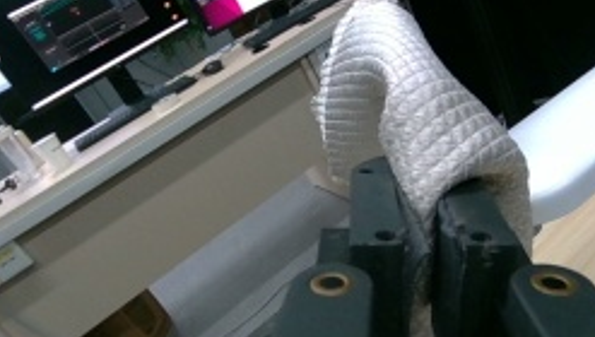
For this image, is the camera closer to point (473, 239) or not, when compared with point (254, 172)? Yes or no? Yes
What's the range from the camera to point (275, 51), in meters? 1.69
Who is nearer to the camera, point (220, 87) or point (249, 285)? point (220, 87)
